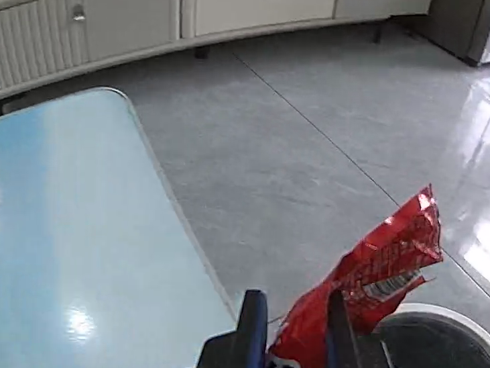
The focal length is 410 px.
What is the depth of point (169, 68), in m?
1.32
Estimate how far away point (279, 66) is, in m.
1.42
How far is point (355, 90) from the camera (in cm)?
136.6
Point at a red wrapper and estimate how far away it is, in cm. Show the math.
Pixel: (375, 273)
Edges: (340, 259), (392, 311)
Span in pixels = √((392 - 340)² + (311 - 259)²) = 74 px
Physical span ≈ 2.1 cm
Depth = focal length × physical span / span in pixels = 410 × 2.1 / 74 = 11.6 cm
